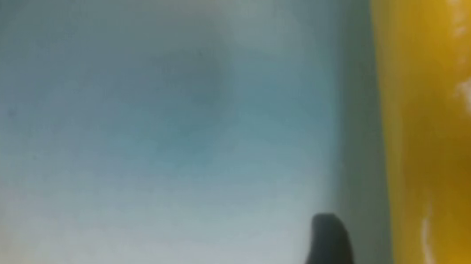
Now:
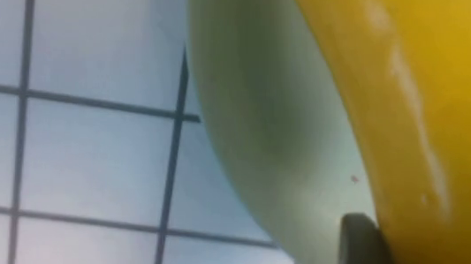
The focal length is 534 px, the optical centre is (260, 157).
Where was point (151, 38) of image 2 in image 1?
out of view
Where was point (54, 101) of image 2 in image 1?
out of view
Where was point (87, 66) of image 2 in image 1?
out of view
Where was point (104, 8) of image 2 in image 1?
out of view
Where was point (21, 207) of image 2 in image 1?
out of view
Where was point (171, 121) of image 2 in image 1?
out of view
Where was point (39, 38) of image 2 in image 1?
out of view
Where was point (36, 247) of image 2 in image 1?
out of view
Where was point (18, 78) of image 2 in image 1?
out of view
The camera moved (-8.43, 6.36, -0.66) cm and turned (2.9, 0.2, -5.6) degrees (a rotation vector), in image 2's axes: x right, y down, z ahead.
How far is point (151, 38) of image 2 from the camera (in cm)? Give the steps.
In image 1: out of view, so can't triangulate
Estimated depth ≈ 17.0 cm
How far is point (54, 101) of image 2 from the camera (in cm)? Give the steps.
In image 1: out of view, so can't triangulate
Estimated depth ≈ 17.4 cm
